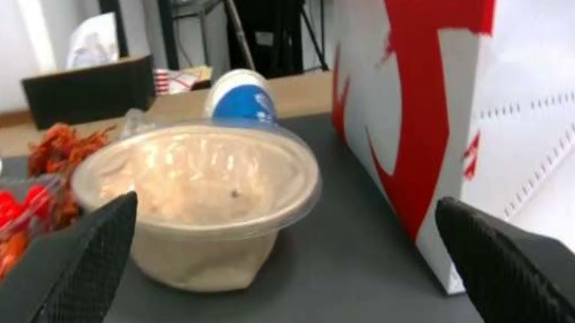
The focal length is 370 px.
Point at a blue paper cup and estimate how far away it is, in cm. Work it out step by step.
Pixel: (239, 98)
Edges: (208, 95), (270, 98)
Apparent span = sqrt((270 - 208)**2 + (98 - 95)**2) = 62 px
True span ~ 7.3 cm
Distance = focal length * true span / apparent span = 370 * 7.3 / 62 = 43.6 cm
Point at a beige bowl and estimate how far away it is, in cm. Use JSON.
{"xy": [200, 196], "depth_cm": 34.5}
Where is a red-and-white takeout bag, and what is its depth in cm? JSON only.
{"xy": [463, 69], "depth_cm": 20.6}
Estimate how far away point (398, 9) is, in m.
0.258
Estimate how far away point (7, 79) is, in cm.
75.9
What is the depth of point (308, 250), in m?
0.308
